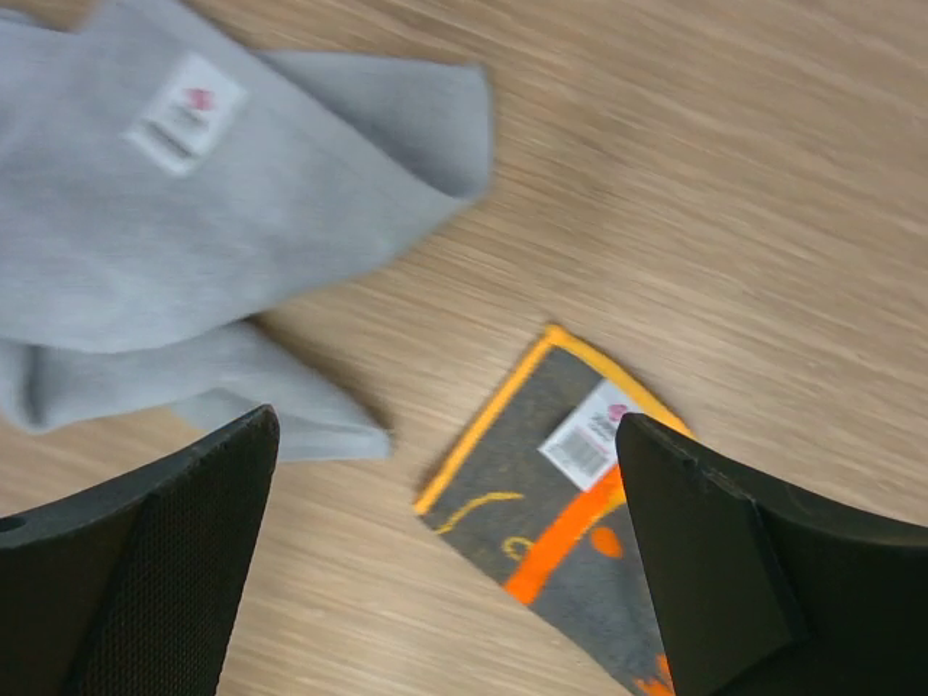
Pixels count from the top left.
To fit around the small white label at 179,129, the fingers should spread 3.2 cm.
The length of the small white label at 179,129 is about 5.2 cm.
